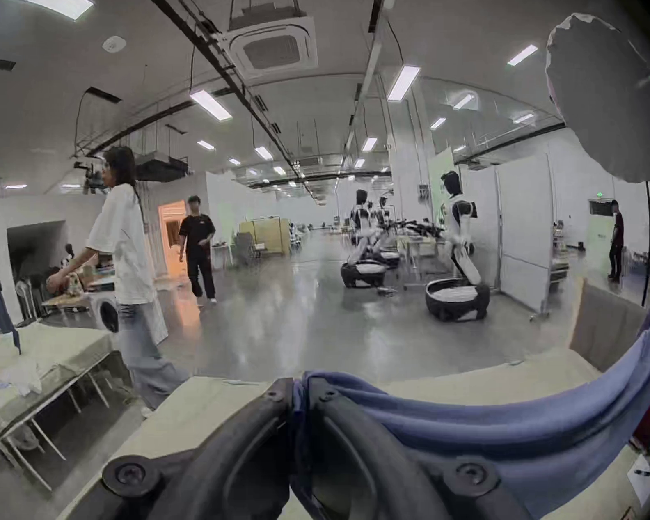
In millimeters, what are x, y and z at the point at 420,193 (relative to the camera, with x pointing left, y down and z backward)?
(-2346, -1639, -5323)

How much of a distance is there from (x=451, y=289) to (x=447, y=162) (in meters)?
2.10

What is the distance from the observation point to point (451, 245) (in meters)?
2.25

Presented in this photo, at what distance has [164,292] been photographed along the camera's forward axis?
4.37 metres

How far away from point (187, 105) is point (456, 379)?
200.37 inches

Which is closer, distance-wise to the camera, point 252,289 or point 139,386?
point 139,386

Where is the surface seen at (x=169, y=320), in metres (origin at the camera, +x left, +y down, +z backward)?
(2.253, 0.862, -2.807)

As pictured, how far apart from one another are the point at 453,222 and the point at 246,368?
7.888 feet

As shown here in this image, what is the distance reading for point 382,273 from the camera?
11.853 ft

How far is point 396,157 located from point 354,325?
15.238 feet

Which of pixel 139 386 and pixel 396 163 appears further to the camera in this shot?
pixel 396 163

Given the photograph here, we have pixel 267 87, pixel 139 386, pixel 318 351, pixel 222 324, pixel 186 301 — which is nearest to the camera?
pixel 139 386

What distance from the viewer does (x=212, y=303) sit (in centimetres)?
358.8

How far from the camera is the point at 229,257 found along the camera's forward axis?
6.69 metres

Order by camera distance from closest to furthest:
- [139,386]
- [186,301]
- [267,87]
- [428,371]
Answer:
[139,386]
[428,371]
[186,301]
[267,87]

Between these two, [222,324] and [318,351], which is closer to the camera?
[318,351]

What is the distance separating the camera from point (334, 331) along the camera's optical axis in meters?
2.38

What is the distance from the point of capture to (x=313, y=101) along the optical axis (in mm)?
6250

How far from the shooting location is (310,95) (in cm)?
588.1

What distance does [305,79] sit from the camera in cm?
505.6

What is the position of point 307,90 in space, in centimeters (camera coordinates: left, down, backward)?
(37.3, -491.4, -562.6)

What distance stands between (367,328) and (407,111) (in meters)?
5.55

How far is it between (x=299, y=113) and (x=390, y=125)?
10.985ft
